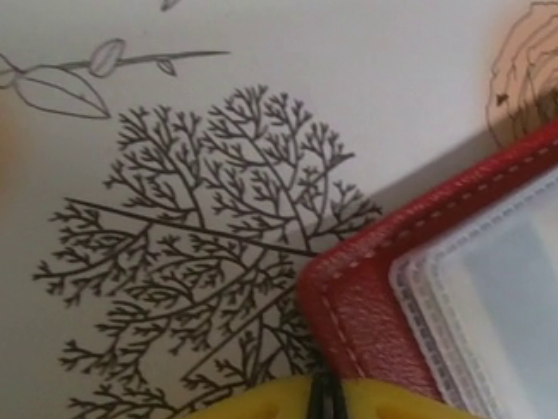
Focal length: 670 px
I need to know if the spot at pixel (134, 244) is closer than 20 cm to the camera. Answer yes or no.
Yes

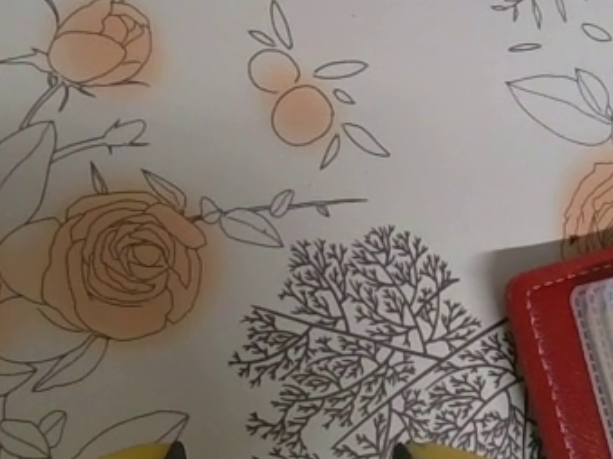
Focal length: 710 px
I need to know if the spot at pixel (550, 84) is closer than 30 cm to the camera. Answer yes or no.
Yes

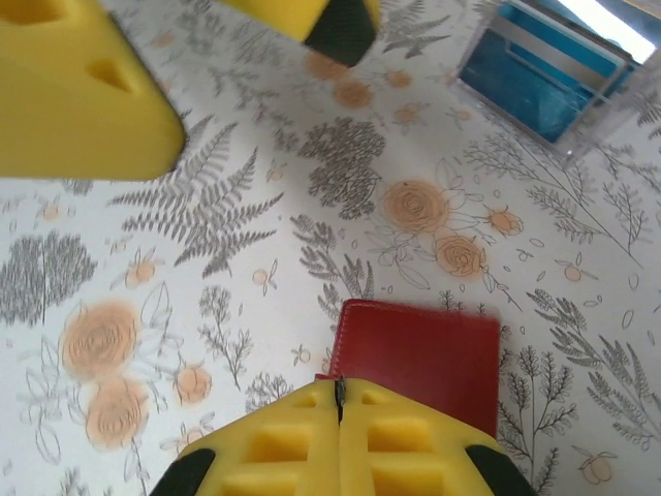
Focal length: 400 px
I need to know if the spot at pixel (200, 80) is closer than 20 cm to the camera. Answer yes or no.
No

